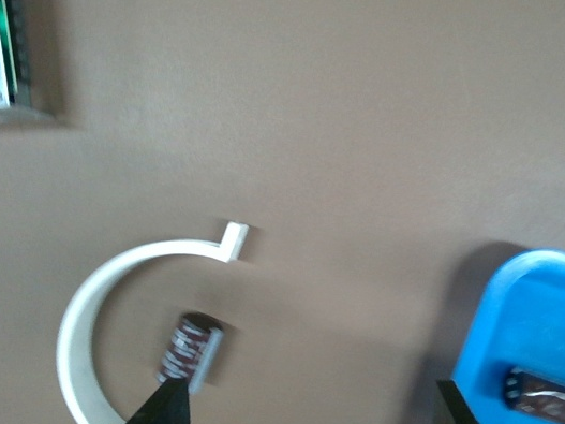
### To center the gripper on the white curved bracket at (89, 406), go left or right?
left

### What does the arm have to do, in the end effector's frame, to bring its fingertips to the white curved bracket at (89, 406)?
0.158 m left, 0.057 m down, 0.111 m forward

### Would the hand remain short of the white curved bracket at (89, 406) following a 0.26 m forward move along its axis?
nope

